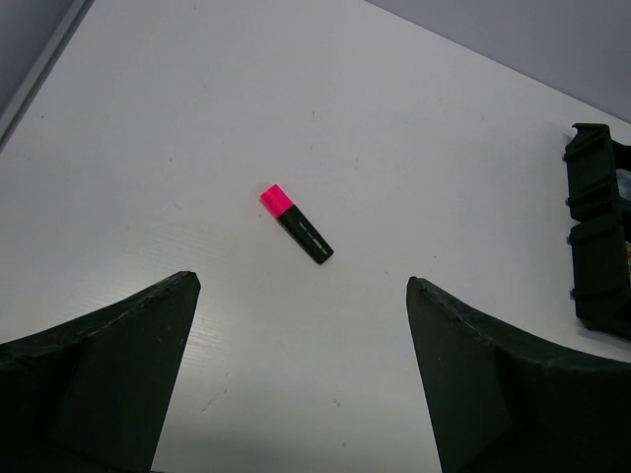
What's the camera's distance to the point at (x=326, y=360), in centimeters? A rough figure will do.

It's about 41 cm away.

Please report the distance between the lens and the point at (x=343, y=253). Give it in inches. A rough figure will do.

18 in or so.

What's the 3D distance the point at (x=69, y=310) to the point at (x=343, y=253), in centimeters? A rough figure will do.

About 28 cm apart.

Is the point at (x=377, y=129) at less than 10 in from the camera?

No

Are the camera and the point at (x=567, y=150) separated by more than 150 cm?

No

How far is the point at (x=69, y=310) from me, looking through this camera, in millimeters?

350 mm from the camera.

